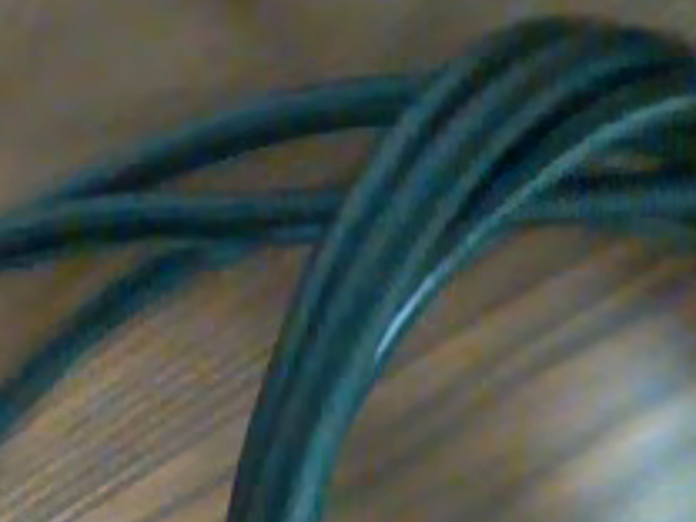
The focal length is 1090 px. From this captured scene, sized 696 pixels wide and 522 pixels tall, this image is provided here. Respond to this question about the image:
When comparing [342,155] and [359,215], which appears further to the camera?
[342,155]

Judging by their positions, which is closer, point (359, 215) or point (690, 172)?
point (359, 215)

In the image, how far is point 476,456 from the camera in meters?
0.131

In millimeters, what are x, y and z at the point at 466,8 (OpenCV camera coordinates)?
(14, -31, 134)

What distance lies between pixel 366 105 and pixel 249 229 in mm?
20

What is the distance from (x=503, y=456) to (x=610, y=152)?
38 mm

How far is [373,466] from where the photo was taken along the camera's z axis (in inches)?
5.08

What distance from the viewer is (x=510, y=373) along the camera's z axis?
13.2 centimetres

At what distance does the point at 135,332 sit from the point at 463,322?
0.127ft

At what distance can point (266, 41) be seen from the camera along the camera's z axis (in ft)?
0.425

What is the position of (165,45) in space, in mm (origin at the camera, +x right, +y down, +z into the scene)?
(-22, -26, 127)

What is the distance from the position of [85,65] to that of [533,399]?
2.62 inches

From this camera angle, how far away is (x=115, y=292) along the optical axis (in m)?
0.123

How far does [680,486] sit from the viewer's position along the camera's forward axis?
0.134 m

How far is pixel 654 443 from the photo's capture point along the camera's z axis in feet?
0.440

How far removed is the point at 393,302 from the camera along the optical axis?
0.097m

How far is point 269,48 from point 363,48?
0.037 ft

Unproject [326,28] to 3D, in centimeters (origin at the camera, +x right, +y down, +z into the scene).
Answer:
(-0.3, -2.8, 13.1)

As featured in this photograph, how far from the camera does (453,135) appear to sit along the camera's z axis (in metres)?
0.106

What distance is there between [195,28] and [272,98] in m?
0.014

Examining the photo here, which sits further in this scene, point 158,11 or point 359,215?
point 158,11
